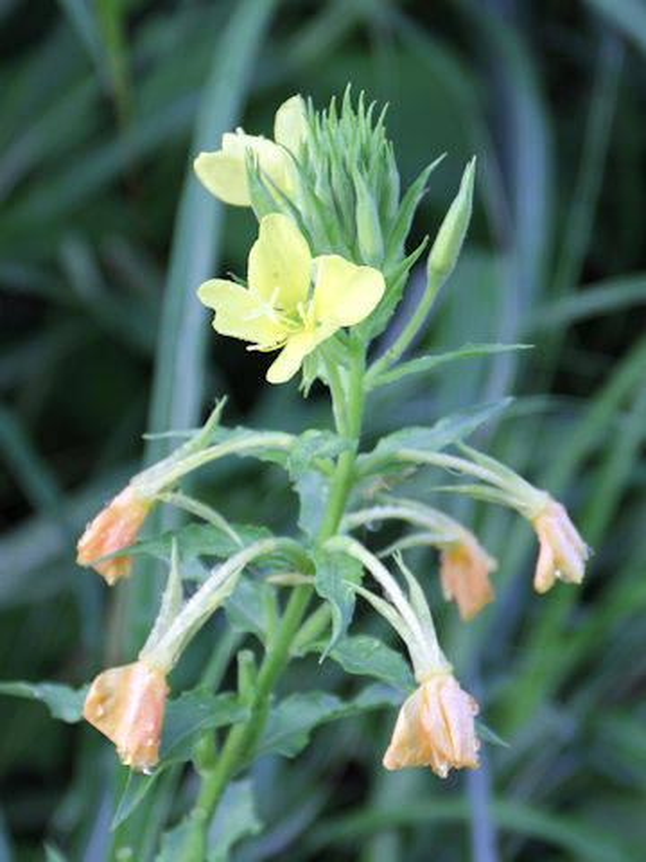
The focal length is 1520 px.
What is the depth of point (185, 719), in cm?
33.5
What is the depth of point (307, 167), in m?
0.340
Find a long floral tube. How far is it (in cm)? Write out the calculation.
Pixel: (519, 498)
Endpoints: (375, 453), (585, 561)
Size in the image = sqrt((585 - 375)^2 + (561 - 453)^2) = 236 px
Physical size: about 5.3 cm
Depth = focal length * physical size / size in the image = 1520 * 5.3 / 236 = 34.1 cm
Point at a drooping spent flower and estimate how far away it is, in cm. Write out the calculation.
Pixel: (436, 692)
Endpoints: (352, 539), (451, 767)
Size in the image = sqrt((451 - 352)^2 + (767 - 539)^2) = 249 px
Physical size: about 5.2 cm
Depth = focal length * physical size / size in the image = 1520 * 5.2 / 249 = 31.7 cm
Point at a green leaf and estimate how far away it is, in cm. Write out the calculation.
Pixel: (444, 360)
Endpoints: (374, 381), (532, 345)
Size in the image = sqrt((532 - 374)^2 + (381 - 345)^2) = 162 px
Physical size: about 3.5 cm
Depth = focal length * physical size / size in the image = 1520 * 3.5 / 162 = 32.8 cm
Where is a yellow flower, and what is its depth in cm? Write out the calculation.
Pixel: (291, 297)
Endpoints: (205, 304), (383, 281)
Size in the image = sqrt((383 - 205)^2 + (304 - 281)^2) = 179 px
Physical size: about 3.9 cm
Depth = focal length * physical size / size in the image = 1520 * 3.9 / 179 = 33.1 cm
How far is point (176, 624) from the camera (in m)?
0.326
